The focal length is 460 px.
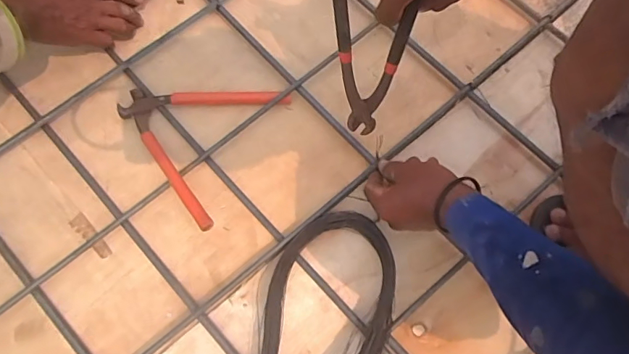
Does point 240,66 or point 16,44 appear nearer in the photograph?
point 16,44

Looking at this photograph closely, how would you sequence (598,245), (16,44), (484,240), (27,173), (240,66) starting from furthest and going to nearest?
(240,66)
(27,173)
(16,44)
(484,240)
(598,245)

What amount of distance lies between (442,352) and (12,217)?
524 millimetres

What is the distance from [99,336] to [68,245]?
11.4cm

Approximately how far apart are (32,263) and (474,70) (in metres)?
0.614

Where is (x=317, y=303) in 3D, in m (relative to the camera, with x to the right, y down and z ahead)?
(0.003, 0.147, 0.533)

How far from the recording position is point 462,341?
51.9cm

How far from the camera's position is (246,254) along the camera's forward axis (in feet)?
1.790

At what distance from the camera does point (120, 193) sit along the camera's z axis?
22.54 inches

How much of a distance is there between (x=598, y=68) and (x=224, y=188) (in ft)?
1.491

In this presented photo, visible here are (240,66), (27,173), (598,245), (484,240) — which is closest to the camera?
(598,245)

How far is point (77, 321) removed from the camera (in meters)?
0.514

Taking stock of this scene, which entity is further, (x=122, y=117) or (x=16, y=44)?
(x=122, y=117)

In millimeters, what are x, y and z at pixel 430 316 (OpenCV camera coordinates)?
(135, 162, 534)

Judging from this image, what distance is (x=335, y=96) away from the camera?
2.054ft

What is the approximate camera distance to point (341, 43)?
1.588ft

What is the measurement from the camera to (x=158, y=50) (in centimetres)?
63.3

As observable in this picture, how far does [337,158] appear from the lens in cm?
58.9

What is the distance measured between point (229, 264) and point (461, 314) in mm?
277

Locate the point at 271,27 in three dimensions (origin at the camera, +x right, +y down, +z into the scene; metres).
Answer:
(-0.063, -0.217, 0.667)

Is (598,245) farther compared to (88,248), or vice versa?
(88,248)

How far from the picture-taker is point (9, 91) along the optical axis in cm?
59.4

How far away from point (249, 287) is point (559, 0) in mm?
607
